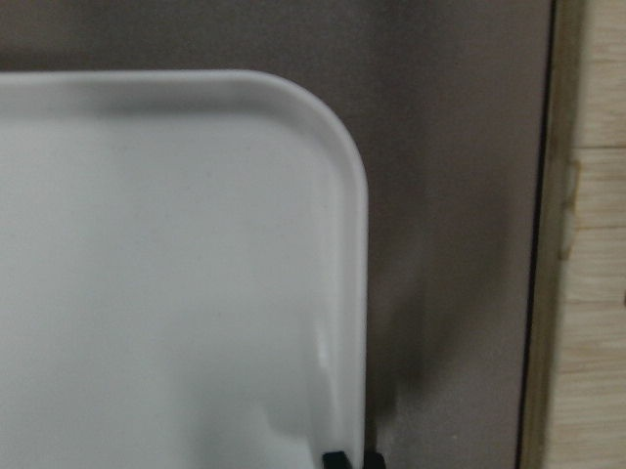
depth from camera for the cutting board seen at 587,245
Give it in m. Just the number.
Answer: 0.130
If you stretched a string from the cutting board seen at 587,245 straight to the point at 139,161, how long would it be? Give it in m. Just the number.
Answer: 0.133
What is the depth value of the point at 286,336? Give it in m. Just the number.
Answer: 0.146
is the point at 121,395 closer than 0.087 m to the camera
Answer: no
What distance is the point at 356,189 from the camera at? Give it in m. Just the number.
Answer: 0.137
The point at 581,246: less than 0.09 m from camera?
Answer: no
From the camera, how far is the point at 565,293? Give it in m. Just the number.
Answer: 0.133
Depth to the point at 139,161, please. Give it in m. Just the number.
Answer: 0.134
